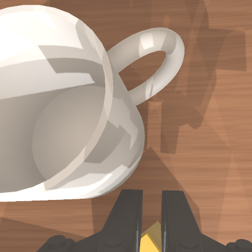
1. how much do we shift the wrist sideways to center the fingers on the mug
A. 3 in right
B. 3 in left
B
2. After a 3.6 in push forward along its pointing axis, is the end effector still shy of the mug?
A. Yes
B. No
B
3. To get the mug straight ahead of the gripper, up or down in its camera view?
A. up
B. down
A
